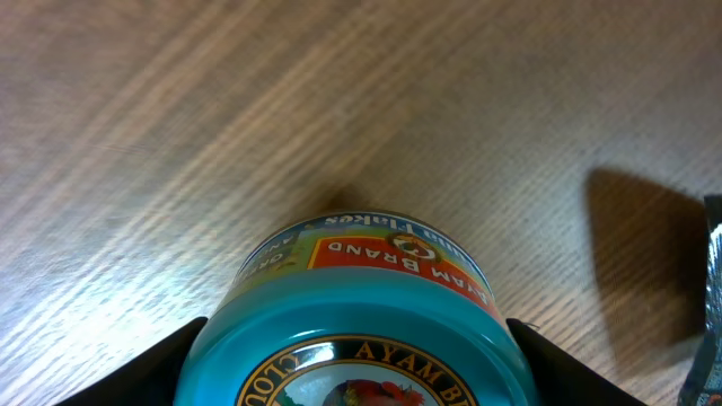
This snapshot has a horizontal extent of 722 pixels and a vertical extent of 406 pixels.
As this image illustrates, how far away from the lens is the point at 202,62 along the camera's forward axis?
0.365 ft

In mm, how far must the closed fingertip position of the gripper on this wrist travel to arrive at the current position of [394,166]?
53

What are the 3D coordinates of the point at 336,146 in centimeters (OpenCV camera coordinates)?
(-0.7, -1.8, 11.7)

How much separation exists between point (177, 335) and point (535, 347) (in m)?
0.08

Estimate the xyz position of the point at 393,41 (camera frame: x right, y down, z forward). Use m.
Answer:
(0.011, -0.049, 0.112)

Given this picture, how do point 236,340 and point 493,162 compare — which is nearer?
point 236,340

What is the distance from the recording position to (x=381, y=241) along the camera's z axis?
77mm

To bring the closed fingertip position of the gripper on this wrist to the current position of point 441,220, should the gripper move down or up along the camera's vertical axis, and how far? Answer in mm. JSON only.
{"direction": "up", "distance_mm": 29}

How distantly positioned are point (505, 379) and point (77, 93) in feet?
0.46

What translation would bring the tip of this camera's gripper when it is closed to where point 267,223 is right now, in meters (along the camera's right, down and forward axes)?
(-0.029, -0.028, 0.026)

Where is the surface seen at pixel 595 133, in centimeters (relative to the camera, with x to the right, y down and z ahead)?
(7.8, -2.2, 11.9)

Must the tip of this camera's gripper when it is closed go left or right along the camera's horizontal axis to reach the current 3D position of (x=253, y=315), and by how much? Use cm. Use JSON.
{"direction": "left", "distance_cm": 1.8}

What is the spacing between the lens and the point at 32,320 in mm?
124

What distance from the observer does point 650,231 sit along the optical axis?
0.12 m

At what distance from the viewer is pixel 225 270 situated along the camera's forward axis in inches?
4.84

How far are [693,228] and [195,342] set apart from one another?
0.16 metres

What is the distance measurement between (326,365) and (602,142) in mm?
112

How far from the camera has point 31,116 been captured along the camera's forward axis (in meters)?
0.11

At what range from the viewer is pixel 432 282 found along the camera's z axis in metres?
0.07

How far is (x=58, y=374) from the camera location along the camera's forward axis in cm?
12.8

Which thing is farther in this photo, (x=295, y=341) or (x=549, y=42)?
(x=549, y=42)

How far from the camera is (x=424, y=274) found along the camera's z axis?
0.228ft

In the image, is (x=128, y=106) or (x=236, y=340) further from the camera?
(x=128, y=106)
